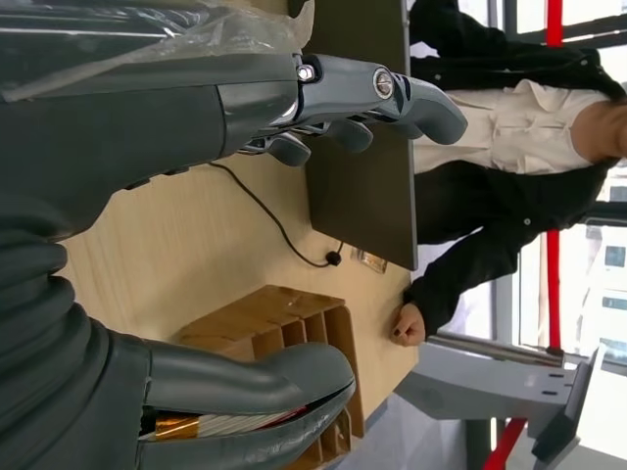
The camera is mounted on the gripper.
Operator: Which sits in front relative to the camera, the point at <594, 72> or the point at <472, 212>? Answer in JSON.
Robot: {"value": "point at <594, 72>"}
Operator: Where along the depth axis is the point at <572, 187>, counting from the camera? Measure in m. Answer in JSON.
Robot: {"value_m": 0.707}
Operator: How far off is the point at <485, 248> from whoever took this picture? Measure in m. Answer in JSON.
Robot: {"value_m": 0.771}
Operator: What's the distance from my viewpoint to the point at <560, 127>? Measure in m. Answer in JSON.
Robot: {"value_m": 0.684}
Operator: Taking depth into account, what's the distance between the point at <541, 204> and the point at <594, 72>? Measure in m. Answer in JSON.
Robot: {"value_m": 0.234}
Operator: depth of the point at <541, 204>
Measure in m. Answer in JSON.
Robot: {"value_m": 0.729}
